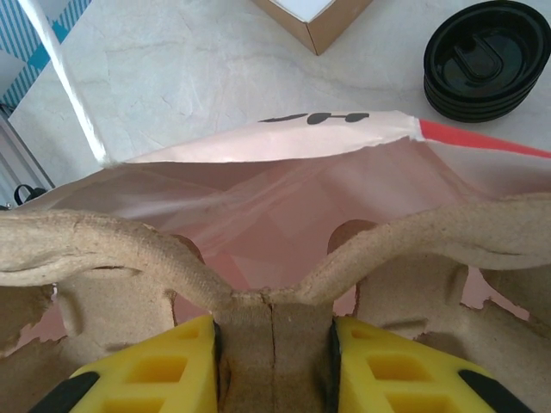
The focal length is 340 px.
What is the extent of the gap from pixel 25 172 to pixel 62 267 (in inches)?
22.14

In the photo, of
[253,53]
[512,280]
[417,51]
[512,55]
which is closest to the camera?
[512,280]

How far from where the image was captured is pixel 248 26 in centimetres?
42.4

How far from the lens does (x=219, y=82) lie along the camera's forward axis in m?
0.429

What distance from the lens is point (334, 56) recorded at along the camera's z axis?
1.252 ft

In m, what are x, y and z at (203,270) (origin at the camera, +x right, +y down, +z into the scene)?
(-0.015, 0.014, 0.077)

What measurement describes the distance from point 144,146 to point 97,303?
1.309 feet

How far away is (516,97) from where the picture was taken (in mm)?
274

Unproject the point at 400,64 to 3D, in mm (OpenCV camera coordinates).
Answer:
(137, -152, 355)

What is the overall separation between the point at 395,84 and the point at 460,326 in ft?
1.034

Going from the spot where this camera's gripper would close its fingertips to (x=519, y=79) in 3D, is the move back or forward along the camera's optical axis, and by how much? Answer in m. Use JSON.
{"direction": "forward", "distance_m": 0.172}

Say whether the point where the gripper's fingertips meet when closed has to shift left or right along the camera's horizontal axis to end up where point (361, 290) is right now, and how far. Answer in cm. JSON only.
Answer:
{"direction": "right", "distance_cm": 2.2}

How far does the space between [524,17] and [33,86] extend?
2.157 ft

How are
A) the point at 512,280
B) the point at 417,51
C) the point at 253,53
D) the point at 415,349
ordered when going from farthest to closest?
the point at 253,53, the point at 417,51, the point at 512,280, the point at 415,349

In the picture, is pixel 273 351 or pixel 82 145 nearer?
pixel 273 351

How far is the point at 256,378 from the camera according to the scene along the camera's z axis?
0.077 metres

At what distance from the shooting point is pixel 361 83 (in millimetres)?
368

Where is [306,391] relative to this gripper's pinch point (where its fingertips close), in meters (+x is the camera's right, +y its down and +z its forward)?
(0.006, 0.007, -0.016)

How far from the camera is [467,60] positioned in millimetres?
296

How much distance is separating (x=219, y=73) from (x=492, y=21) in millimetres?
294

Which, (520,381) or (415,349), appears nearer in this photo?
(415,349)

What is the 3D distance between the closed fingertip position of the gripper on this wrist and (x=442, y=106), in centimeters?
29.4

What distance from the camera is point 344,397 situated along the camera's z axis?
66 mm

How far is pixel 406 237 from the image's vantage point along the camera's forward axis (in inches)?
2.79

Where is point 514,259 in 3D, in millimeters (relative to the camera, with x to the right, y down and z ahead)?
(58, 12, 80)
